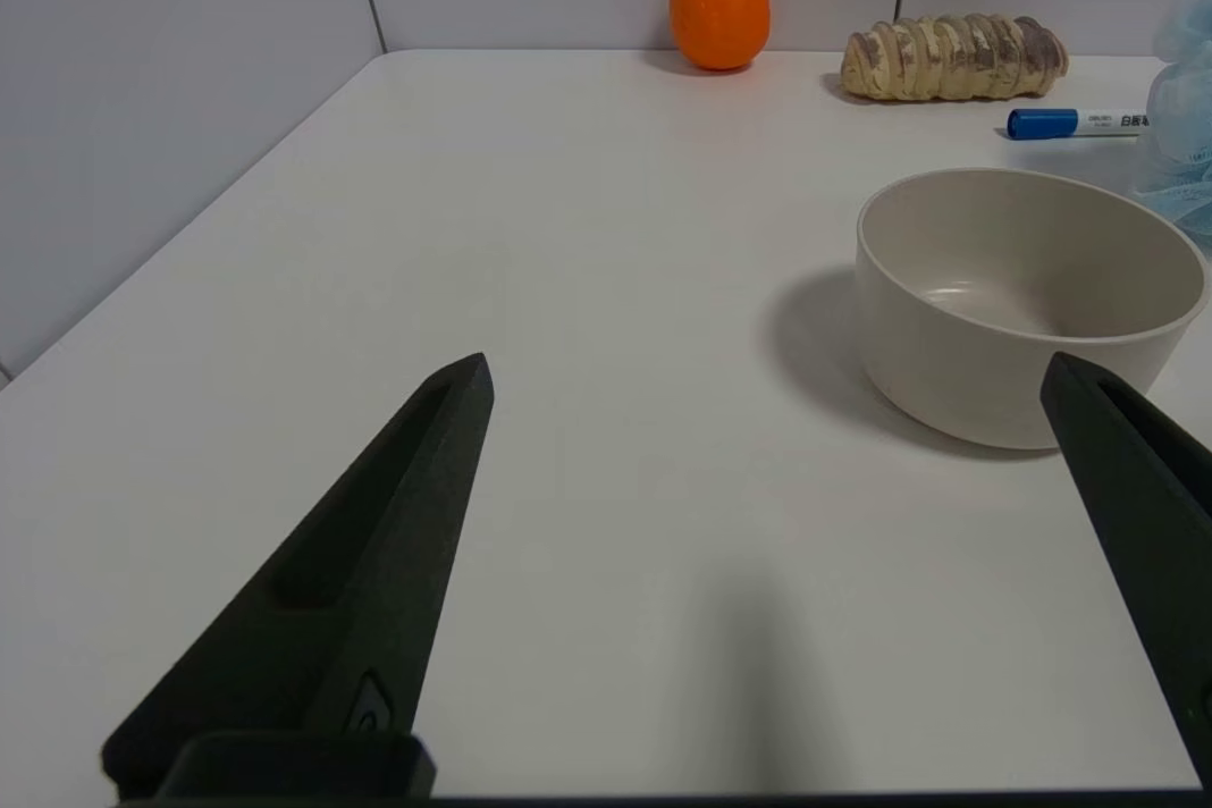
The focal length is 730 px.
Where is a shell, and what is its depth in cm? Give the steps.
Pixel: (950, 57)
Edge pixels: (842, 62), (1066, 52)
Size in the image = √((1066 - 842)² + (62 - 52)²) = 224 px
True size ≈ 15.8 cm
Depth = focal length × true size / size in the image = 730 × 15.8 / 224 = 51.5 cm
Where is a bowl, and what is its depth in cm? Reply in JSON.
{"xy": [1020, 267], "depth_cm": 30.0}
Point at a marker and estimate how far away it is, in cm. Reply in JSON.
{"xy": [1035, 123], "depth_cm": 45.1}
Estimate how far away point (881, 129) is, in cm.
47.2
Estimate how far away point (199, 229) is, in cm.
38.1
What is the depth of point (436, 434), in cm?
9.9
